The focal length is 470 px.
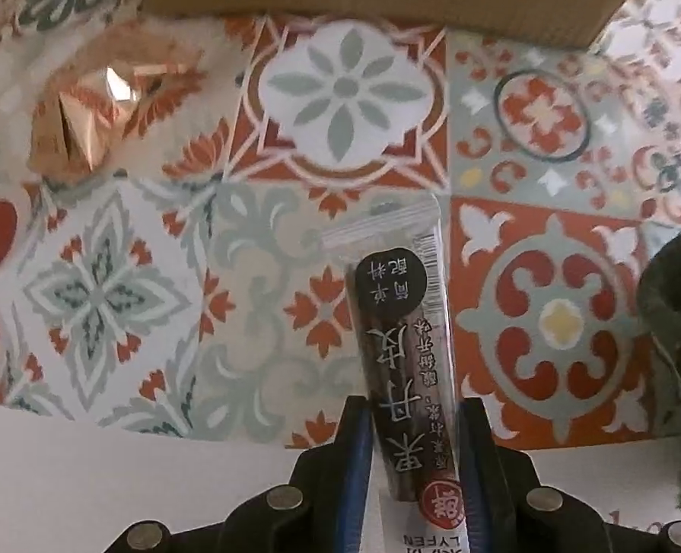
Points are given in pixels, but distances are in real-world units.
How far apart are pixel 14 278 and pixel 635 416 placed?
0.274m

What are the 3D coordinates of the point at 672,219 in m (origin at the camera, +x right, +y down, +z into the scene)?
(0.158, -0.030, 0.183)

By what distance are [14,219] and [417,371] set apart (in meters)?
0.191

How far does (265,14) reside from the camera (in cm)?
20.6

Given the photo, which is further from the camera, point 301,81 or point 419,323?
point 301,81

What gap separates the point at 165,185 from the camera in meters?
0.182

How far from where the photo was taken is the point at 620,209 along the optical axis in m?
0.183

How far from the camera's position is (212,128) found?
0.189 m

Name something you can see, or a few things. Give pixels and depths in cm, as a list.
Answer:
- long snack packet [408,363]: 11.2 cm
- patterned tablecloth [115,294]: 17.0 cm
- crumpled copper foil bag [107,112]: 16.5 cm

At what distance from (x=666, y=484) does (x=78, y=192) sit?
0.938ft

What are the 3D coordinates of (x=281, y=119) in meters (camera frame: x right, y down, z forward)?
(-0.027, -0.066, 0.190)

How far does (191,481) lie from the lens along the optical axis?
0.153m

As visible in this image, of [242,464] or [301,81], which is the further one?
[301,81]

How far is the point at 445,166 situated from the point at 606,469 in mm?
142

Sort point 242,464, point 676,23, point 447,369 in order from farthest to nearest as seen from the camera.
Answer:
point 676,23 > point 242,464 > point 447,369

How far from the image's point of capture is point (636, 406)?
0.526 ft

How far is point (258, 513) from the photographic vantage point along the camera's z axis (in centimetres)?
7.7

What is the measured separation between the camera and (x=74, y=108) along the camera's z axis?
0.510 ft
